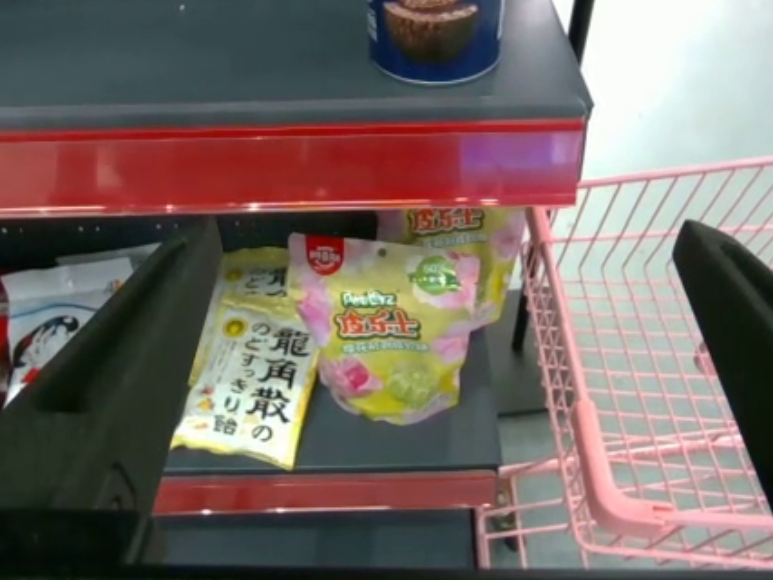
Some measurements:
Operator: The yellow bag @ (384, 296) — how wide is it in reality, in cm? Return JSON.
Robot: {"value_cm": 15.7}
Operator: Camera distance of the yellow bag @ (384, 296), in cm? Return JSON.
Robot: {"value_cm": 53.6}
